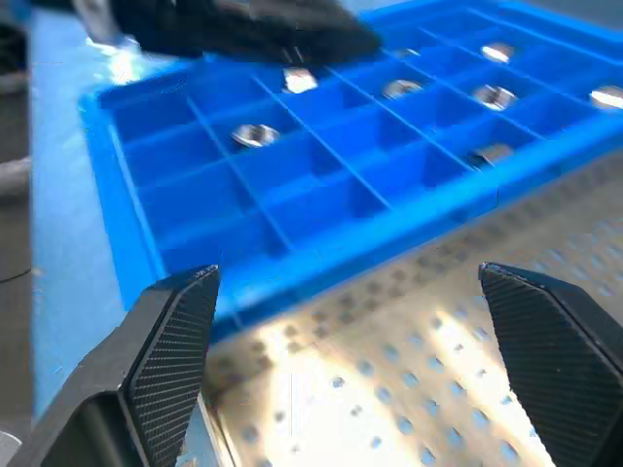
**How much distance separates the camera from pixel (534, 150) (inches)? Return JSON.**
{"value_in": 8.1}

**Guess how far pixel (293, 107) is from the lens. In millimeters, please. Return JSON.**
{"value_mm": 263}

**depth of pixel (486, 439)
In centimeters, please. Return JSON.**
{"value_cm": 15.6}

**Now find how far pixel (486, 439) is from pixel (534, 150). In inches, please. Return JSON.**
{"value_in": 5.8}

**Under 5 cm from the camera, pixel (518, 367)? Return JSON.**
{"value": false}

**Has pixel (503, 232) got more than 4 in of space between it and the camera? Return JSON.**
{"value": true}

